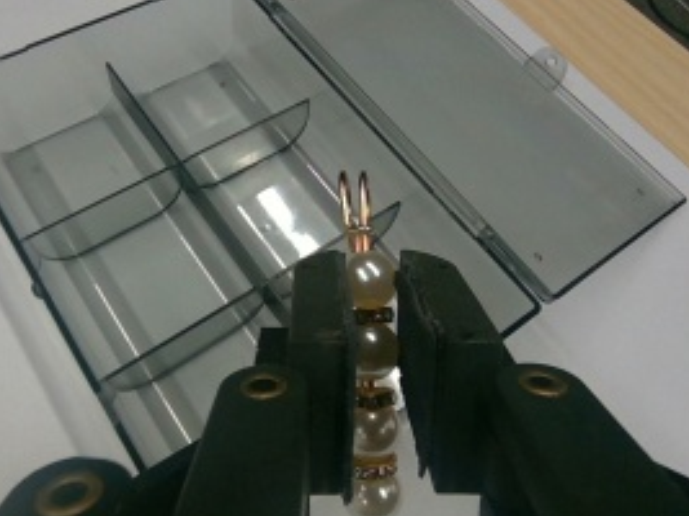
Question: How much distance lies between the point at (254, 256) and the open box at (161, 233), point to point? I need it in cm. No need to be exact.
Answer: approx. 4 centimeters

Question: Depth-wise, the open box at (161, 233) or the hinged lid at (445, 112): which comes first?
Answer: the open box

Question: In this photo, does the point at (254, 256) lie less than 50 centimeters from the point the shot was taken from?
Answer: yes

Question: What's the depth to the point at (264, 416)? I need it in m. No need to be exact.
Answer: approx. 0.07 meters

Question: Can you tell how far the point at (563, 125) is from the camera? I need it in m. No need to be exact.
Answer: approx. 0.27 meters

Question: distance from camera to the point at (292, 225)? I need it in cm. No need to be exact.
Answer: approx. 22 centimeters

